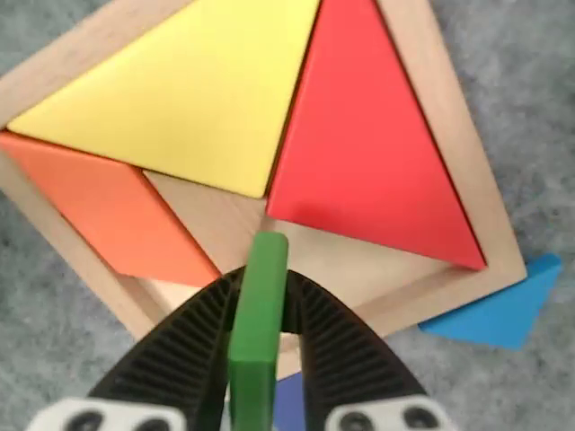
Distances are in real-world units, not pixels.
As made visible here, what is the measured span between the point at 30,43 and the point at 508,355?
180mm

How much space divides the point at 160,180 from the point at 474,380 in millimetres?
133

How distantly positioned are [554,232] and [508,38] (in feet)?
0.20

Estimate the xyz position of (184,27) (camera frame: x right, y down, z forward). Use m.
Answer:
(-0.023, -0.044, 0.097)

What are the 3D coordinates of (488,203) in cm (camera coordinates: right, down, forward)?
(5.7, -0.2, 11.4)

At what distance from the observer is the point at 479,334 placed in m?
0.13

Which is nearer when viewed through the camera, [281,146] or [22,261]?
[281,146]

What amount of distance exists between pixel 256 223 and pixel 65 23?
74mm

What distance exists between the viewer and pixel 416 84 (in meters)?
0.10

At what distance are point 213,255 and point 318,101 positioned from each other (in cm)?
5.7

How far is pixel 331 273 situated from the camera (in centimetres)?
13.3

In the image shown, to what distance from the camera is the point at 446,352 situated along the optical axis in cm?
14.7

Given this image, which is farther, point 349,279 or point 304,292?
point 349,279

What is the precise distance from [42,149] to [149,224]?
3.4 centimetres

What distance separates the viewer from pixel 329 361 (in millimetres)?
89

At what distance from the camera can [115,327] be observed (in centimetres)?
14.4

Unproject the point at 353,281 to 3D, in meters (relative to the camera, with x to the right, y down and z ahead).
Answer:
(0.023, 0.023, 0.134)

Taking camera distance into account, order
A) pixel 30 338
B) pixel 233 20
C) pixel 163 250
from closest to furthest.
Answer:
pixel 233 20
pixel 163 250
pixel 30 338

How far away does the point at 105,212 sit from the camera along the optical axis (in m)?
0.12

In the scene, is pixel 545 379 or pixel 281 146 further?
pixel 545 379

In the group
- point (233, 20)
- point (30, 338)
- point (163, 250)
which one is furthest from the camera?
point (30, 338)

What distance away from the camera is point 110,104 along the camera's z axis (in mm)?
104

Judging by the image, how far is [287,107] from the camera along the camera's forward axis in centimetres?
10.4
